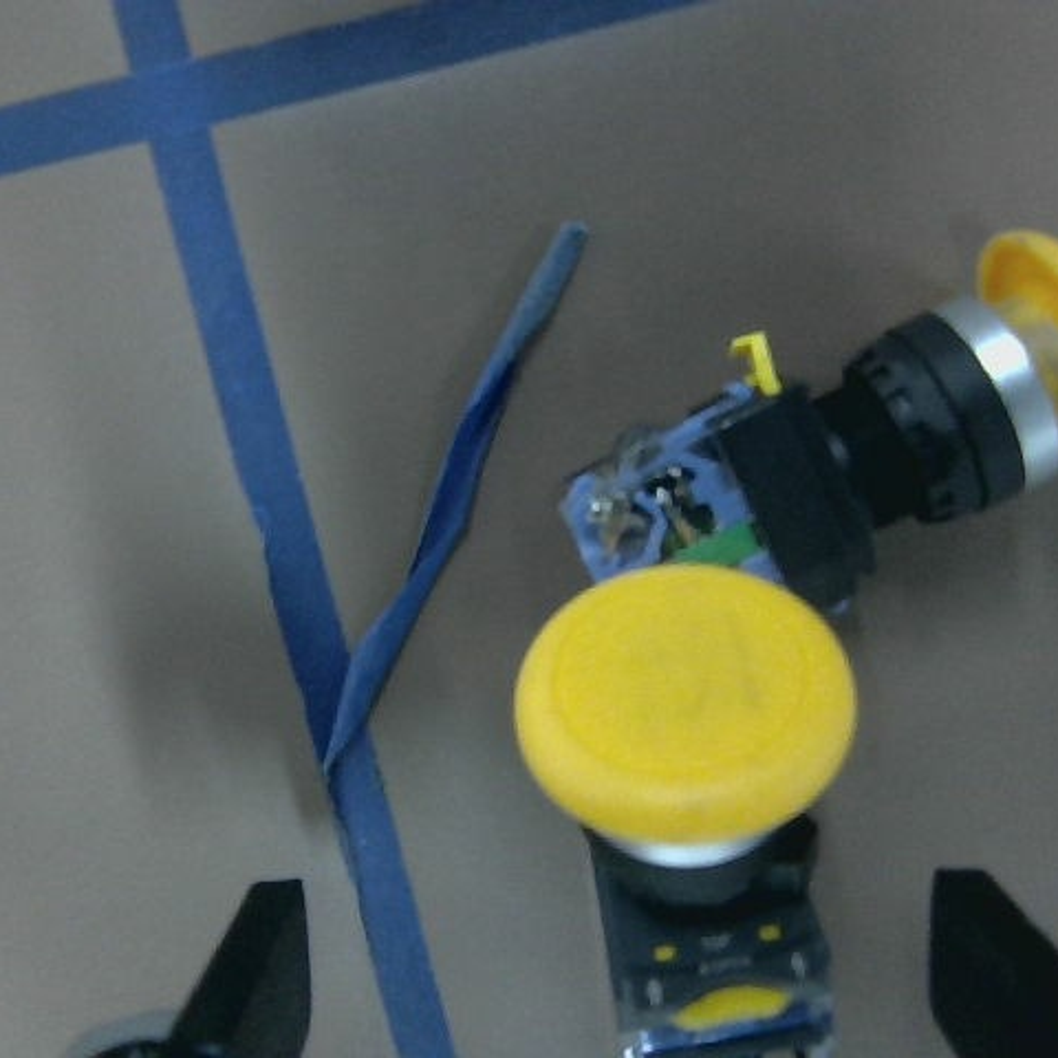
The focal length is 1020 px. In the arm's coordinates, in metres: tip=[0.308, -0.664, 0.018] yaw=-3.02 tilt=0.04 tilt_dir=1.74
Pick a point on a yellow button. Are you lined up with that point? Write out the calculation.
Yellow button: at (684, 695)
Where the gripper would land: (609, 898)
Offset right in the image: about 0.005 m
Offset up in the image: about 0.046 m
Image right, in the arm's axes = (cos(yaw), sin(yaw)) = (cos(-3.02), sin(-3.02)) = (-0.993, -0.121)
Image up, in the arm's axes = (-sin(yaw), cos(yaw)) = (0.121, -0.993)
Move = offset right * image right + offset up * image up = 0.005 * (-0.993, -0.121) + 0.046 * (0.121, -0.993) = (0.001, -0.046) m
Target = tip + move = (0.308, -0.664) + (0.001, -0.046) = (0.309, -0.710) m
Length of the move = sqrt(0.001^2 + (-0.046)^2) = 0.046 m
Lined up (within 0.02 m)? 0.046 >= 0.02, so no
